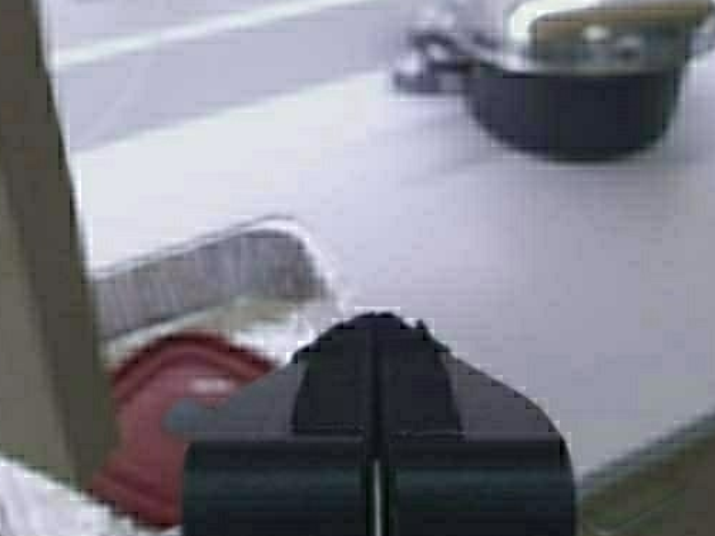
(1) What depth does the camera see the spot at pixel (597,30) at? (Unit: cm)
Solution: About 92.0 cm
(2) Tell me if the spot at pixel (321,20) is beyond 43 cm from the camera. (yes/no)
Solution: Yes
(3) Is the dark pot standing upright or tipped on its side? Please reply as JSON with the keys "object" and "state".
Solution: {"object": "dark pot", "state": "upright"}
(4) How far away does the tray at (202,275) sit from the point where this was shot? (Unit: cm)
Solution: About 79.7 cm
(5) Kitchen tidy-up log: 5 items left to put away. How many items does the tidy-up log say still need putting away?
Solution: The log says 5 items are left to put away.
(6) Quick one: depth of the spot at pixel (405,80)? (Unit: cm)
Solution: About 103.1 cm
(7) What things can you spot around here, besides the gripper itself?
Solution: A dark pot, a silvery tray, a round red object, a white surface and a brown post
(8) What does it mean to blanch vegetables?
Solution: Boil briefly, then chill in ice water
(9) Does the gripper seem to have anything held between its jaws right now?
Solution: No, I can't see anything held between the jaws.
